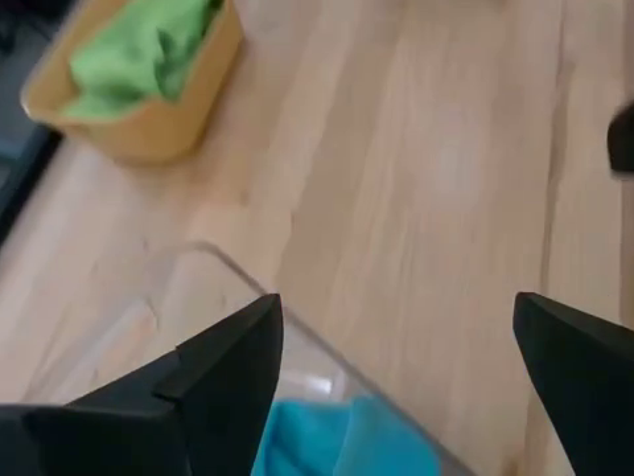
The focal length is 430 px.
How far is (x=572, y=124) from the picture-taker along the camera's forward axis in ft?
1.06

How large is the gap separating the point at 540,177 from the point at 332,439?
239 millimetres

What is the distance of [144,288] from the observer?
14.83 inches

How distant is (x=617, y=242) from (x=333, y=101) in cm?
26.7

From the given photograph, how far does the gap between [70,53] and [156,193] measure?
165 mm

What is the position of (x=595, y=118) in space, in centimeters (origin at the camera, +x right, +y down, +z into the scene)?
(22.0, -9.5, 31.8)

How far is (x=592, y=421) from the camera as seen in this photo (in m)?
0.07

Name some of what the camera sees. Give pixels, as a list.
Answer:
- towel (341, 443)

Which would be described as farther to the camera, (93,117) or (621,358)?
(93,117)

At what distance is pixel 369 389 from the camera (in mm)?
285

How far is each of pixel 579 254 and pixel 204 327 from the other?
0.28 meters

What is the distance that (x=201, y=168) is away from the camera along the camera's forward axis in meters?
0.42

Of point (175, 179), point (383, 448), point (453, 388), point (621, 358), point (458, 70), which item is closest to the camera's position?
point (621, 358)

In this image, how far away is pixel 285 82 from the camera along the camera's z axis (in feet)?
1.43

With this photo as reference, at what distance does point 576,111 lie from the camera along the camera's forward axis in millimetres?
326

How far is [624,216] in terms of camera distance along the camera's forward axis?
0.28 meters

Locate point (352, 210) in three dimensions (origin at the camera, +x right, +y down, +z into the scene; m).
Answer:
(0.029, -0.022, 0.348)

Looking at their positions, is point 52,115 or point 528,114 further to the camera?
point 52,115
